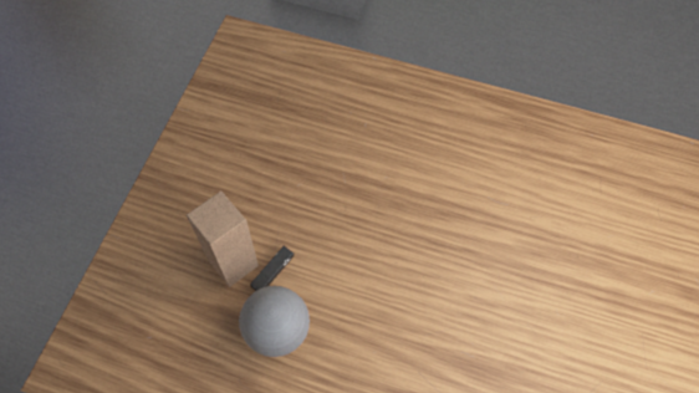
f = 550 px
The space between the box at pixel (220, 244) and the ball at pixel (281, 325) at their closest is 3.3 cm.
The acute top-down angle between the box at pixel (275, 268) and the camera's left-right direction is 54 degrees.
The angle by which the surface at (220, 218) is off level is 0 degrees.
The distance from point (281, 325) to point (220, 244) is 9.0 cm.
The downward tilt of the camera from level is 62 degrees.
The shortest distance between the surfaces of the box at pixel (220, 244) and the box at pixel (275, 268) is 0.9 cm.
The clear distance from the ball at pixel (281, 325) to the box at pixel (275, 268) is 1.2 cm.
